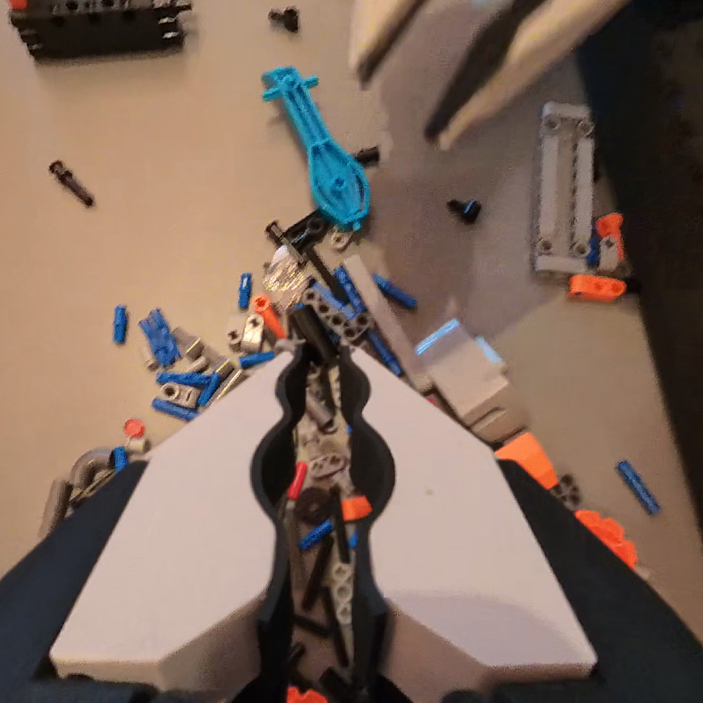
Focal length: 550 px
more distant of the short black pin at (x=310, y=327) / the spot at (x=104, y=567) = the short black pin at (x=310, y=327)
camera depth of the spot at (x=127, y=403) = 232 mm
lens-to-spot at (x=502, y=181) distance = 281 mm
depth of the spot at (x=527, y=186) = 281 mm
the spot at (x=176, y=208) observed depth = 263 mm
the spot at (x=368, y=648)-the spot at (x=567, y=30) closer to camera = the spot at (x=368, y=648)
